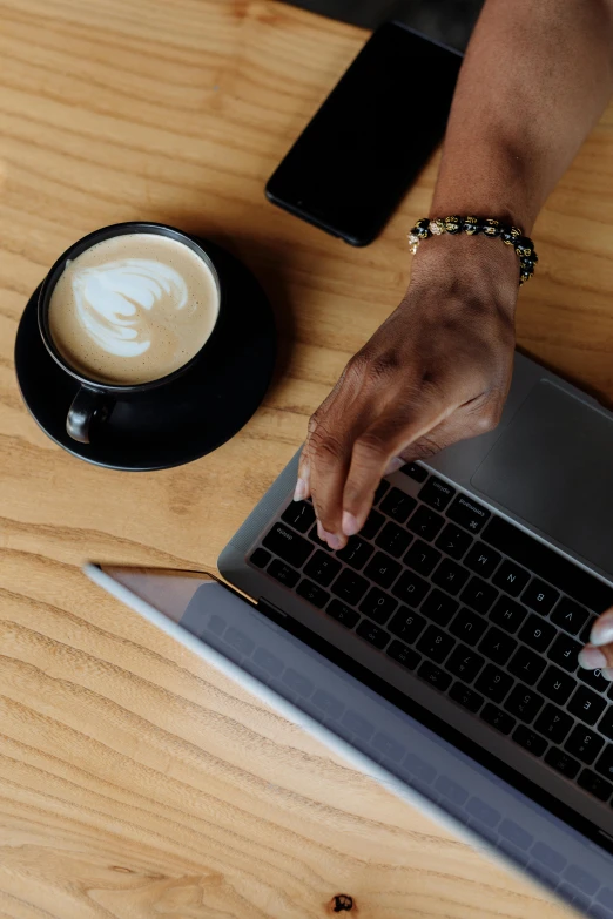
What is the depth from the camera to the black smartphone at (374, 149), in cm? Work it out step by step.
Edge pixels: (438, 44), (312, 225)
Actual span across the line of sight ~ 17.9 cm
Span in the image = sqrt((438 - 312)**2 + (225 - 44)**2) = 221 px
Focal length ~ 750 px
Depth = focal length * actual span / span in the image = 750 * 17.9 / 221 = 60.7 cm
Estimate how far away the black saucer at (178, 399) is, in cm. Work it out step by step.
Edge pixels: (14, 347), (277, 347)
Actual span across the line of sight ~ 19.2 cm
Span in the image = 277 - 14 = 263 px
Depth = focal length * actual span / span in the image = 750 * 19.2 / 263 = 54.8 cm
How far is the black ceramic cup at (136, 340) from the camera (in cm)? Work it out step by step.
Edge pixels: (89, 246), (89, 443)
Actual span across the line of sight ~ 13.4 cm
Span in the image = 443 - 246 = 197 px
Depth = focal length * actual span / span in the image = 750 * 13.4 / 197 = 51.0 cm
